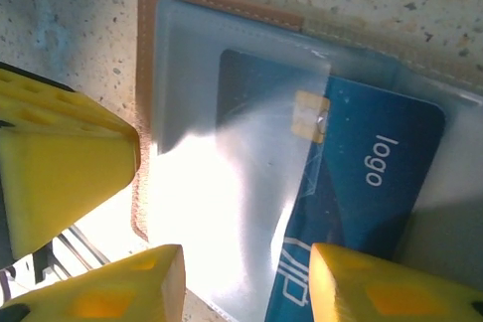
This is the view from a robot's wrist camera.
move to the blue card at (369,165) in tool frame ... 2.7 centimeters right, then 2.5 centimeters up, then 0.5 centimeters forward.
